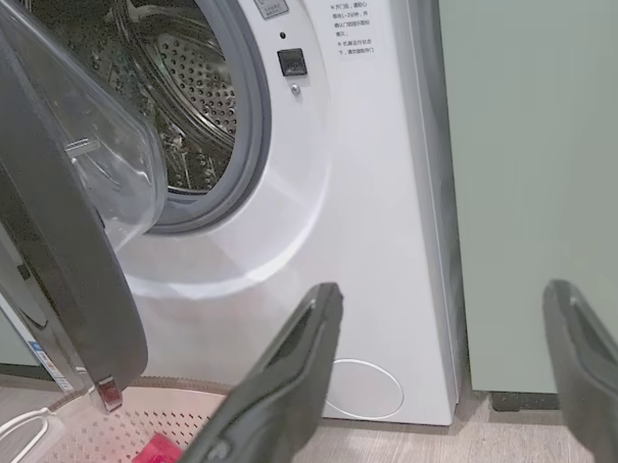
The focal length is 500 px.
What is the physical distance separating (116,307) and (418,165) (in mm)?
268

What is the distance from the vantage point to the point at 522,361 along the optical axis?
0.542m

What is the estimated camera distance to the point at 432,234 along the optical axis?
0.499m

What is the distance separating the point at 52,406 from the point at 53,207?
45.8 cm

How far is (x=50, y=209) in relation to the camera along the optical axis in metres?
0.310

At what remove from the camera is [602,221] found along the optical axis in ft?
1.397

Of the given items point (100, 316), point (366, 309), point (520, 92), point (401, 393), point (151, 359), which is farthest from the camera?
point (151, 359)

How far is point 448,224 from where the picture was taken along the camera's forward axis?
509 millimetres

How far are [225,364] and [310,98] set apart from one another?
389 mm

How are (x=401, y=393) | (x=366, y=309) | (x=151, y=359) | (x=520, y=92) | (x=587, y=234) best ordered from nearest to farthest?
(x=520, y=92) < (x=587, y=234) < (x=366, y=309) < (x=401, y=393) < (x=151, y=359)

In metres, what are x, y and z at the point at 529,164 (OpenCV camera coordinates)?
(0.198, -0.063, 0.428)

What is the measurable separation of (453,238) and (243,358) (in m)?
0.326

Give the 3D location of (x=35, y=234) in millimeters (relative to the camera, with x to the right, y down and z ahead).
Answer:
(-143, 2, 310)

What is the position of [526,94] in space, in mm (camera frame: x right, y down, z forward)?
(181, -118, 399)

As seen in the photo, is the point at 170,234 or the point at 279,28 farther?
the point at 170,234

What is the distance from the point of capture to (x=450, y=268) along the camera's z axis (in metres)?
0.538

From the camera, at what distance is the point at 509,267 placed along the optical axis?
487mm

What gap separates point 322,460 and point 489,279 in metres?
0.359

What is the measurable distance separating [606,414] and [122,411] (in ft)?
2.383

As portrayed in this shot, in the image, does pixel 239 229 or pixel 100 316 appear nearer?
pixel 100 316

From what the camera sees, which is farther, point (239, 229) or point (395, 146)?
point (239, 229)

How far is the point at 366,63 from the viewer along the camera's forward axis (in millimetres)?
426

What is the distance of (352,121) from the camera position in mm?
456
